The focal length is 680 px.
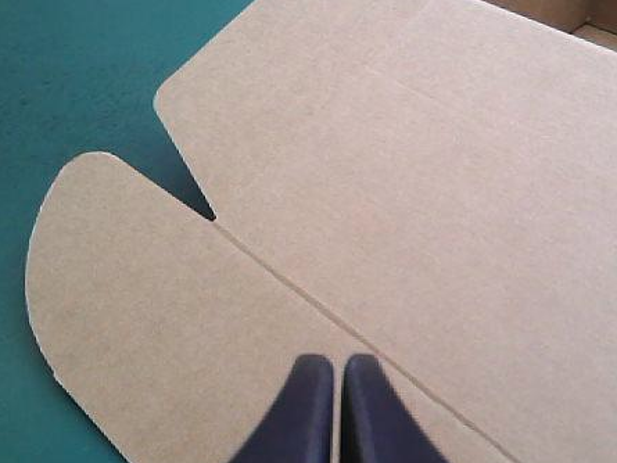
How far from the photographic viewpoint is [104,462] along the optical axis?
0.284m

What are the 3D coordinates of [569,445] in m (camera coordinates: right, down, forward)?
(0.090, 0.074, 0.238)

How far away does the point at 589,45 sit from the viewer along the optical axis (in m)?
0.320

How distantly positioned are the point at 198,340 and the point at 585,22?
1.295 ft

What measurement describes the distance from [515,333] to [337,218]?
0.306ft

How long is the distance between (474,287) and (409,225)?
0.041 metres

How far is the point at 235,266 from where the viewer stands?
309 mm

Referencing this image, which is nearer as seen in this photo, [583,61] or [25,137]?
[583,61]

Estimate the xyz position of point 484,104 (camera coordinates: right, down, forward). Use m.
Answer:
(0.083, -0.060, 0.320)

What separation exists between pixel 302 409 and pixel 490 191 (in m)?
0.218

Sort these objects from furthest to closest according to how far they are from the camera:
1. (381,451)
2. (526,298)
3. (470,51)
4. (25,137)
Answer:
(25,137), (470,51), (526,298), (381,451)

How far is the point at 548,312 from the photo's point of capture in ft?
0.861

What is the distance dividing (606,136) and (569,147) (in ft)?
0.052

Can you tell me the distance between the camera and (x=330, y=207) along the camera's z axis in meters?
0.314

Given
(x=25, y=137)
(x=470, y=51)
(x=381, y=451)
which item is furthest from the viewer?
(x=25, y=137)

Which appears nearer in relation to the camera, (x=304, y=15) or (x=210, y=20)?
(x=304, y=15)

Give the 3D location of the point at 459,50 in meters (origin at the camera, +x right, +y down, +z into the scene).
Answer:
(0.076, -0.091, 0.340)

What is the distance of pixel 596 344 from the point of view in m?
0.252

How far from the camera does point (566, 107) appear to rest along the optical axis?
306 mm

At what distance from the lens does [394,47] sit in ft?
1.163

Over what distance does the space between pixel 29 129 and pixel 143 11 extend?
16.1cm

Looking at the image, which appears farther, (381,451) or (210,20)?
(210,20)

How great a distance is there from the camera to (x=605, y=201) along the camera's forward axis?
0.914ft
